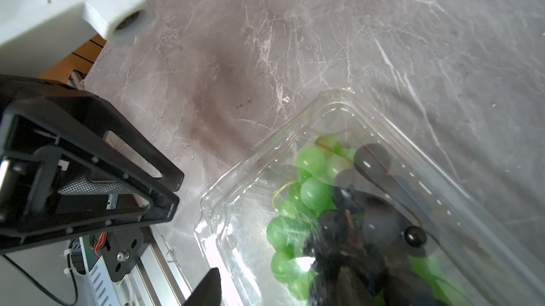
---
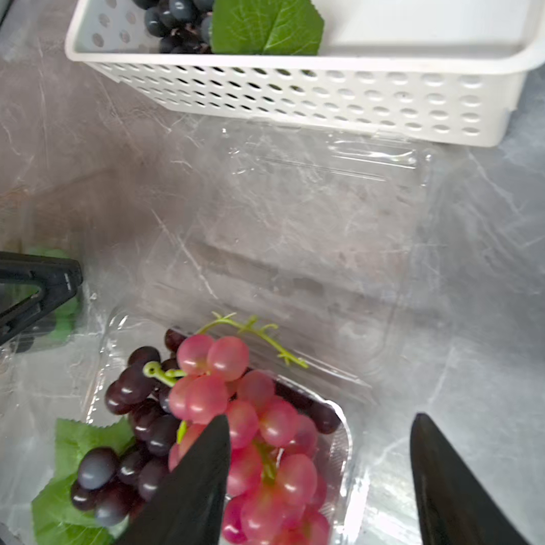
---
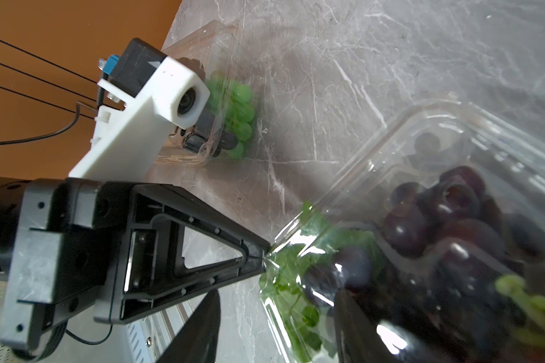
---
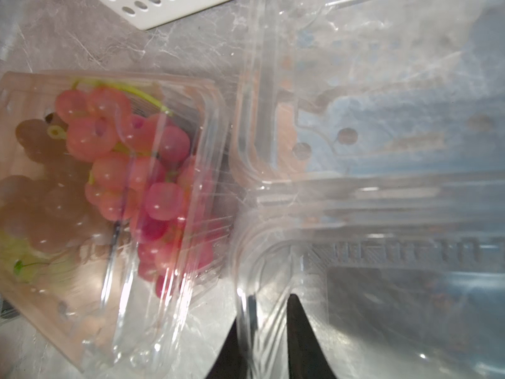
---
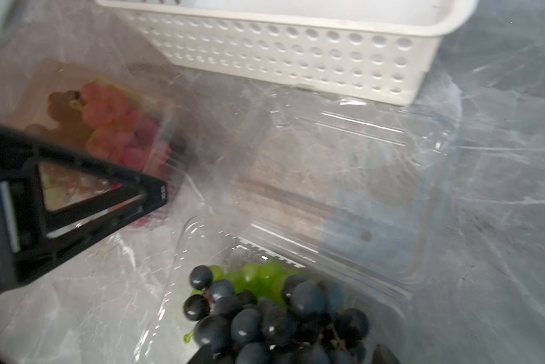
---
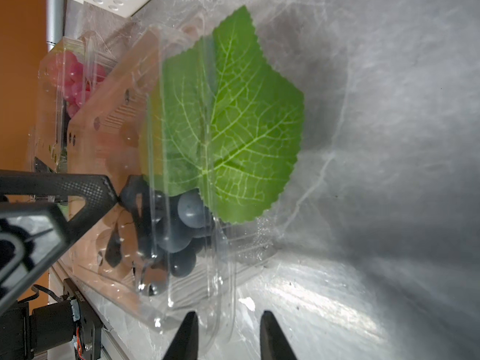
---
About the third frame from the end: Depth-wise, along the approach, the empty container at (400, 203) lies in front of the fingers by 4 cm.
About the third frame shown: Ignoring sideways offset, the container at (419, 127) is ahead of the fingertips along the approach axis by 9 cm.
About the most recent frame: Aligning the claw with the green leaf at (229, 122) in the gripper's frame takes 0 cm left and 7 cm up.
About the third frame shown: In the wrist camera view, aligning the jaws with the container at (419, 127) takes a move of 10 cm right and 4 cm up.
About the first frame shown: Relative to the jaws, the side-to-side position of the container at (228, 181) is 5 cm left.
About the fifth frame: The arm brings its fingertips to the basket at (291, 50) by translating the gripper 0 cm left, 11 cm up and 16 cm forward.
